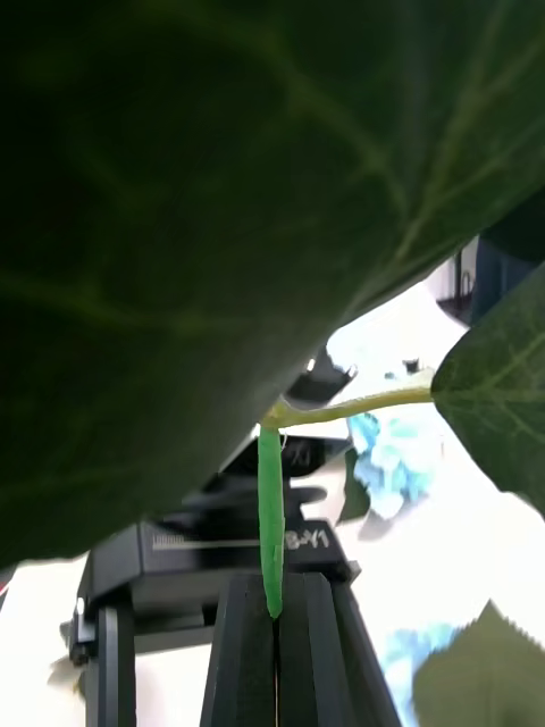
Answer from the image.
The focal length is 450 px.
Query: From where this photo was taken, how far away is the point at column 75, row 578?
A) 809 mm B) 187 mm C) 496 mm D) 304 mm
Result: C
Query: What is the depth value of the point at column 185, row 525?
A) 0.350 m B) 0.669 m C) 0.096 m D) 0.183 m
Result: D
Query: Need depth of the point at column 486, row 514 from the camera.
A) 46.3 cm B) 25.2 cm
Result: A
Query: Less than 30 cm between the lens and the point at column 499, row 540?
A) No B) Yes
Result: A
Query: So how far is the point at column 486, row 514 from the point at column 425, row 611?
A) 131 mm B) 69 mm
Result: A
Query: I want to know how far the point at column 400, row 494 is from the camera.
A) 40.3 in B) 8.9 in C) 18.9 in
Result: C
